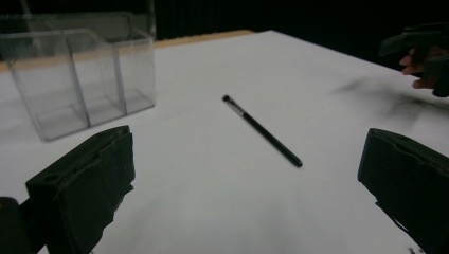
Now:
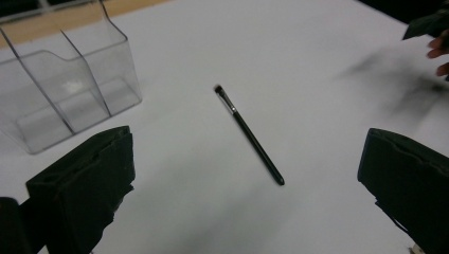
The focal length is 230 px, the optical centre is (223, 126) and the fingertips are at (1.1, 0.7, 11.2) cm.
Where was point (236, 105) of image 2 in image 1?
[244, 109]
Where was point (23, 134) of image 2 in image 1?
[41, 125]
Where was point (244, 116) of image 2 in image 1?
[252, 117]
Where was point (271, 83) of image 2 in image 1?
[273, 95]
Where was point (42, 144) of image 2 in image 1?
[57, 133]
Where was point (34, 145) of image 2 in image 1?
[49, 133]
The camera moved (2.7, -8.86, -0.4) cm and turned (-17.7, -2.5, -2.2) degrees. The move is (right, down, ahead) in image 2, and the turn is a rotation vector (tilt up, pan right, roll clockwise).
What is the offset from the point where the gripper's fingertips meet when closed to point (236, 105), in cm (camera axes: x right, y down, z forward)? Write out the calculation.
Same point in image 1: (244, 109)
Lens distortion: small
With the camera's turn undone = (244, 109) rotated by (17.7, 2.5, 2.2) degrees = (258, 34)
Parallax in y = 34 − 105 = -71 px
Pixels from centre = 34 − 126 = -92 px
Depth = (focal length × move down − pixels from centre × move ahead) ÷ parallax = (230 × (-8.86) − (-92) × (-0.4)) ÷ (-71) = (-2037.8 − 36.8) ÷ (-71) = -2074.6 ÷ (-71) = 29.2 cm
Right of the camera = (x − centre x) × depth ÷ focal length = (236 − 223) × 29.2 ÷ 230 = 1.7 cm
Down from the camera = (y − centre y) × depth ÷ focal length = (105 − 126) × 29.2 ÷ 230 = -2.7 cm
From the fingertips = (right, down, depth) − fingertips = (1.7, -2.7, 29.2) − (1.1, 0.7, 11.2) = (0.6, -3.4, 18.0) cm
Would the fingertips close on that exact spot? no
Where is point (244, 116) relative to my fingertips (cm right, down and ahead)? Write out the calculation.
Same point in image 1: (252, 117)
Lens distortion: small
With the camera's turn undone = (252, 117) rotated by (17.7, 2.5, 2.2) degrees = (266, 44)
Parallax in y = 44 − 116 = -72 px
Pixels from centre = 44 − 126 = -82 px
Depth = (focal length × move down − pixels from centre × move ahead) ÷ parallax = (230 × (-8.86) − (-82) × (-0.4)) ÷ (-72) = (-2037.8 − 32.8) ÷ (-72) = -2070.6 ÷ (-72) = 28.8 cm
Right of the camera = (x − centre x) × depth ÷ focal length = (244 − 223) × 28.8 ÷ 230 = 2.6 cm
Down from the camera = (y − centre y) × depth ÷ focal length = (116 − 126) × 28.8 ÷ 230 = -1.3 cm
From the fingertips = (right, down, depth) − fingertips = (2.6, -1.3, 28.8) − (1.1, 0.7, 11.2) = (1.5, -2.0, 17.6) cm
Would the fingertips close on that exact spot? no
